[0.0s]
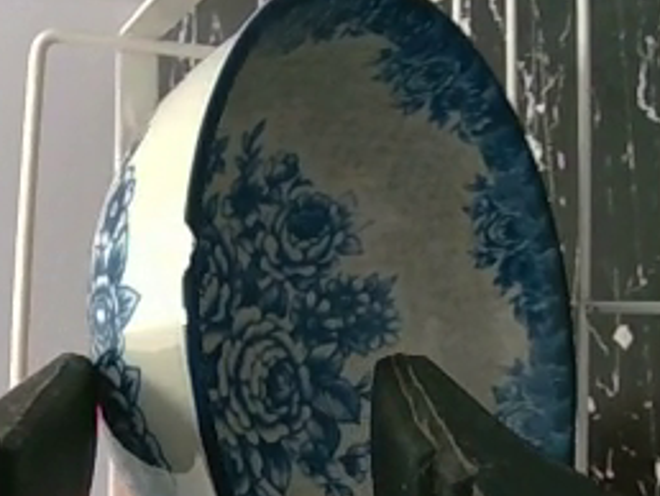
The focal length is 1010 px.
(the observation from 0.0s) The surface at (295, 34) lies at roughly 177 mm from the camera.
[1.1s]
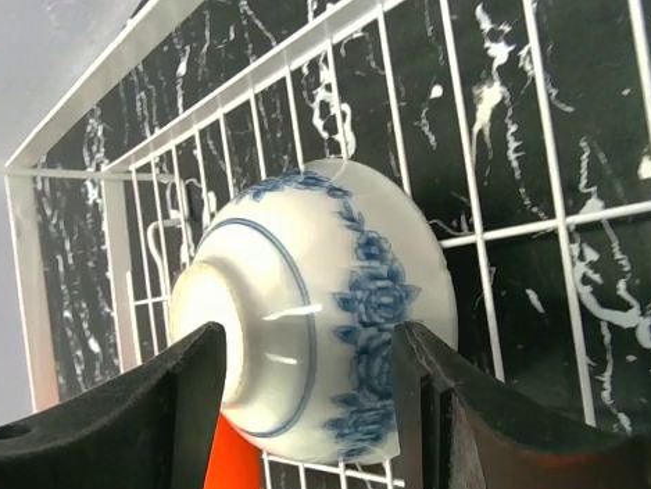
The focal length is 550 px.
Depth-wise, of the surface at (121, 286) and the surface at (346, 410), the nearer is the surface at (346, 410).
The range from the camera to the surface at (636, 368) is 176 mm.
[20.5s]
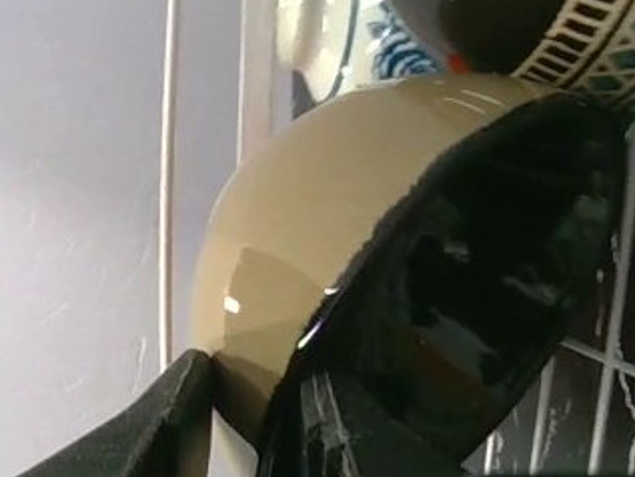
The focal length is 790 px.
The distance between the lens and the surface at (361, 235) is 131 mm.
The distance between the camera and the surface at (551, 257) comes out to 204 mm.
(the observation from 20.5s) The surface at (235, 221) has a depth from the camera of 150 mm.
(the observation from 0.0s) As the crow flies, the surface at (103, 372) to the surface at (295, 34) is 70 mm.
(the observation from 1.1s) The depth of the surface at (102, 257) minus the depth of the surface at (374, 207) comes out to 338 mm.
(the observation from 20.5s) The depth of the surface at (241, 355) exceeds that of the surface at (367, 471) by 55 mm.
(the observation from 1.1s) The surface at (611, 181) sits 180 mm from the camera.
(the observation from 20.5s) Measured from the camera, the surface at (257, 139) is 352 mm away.
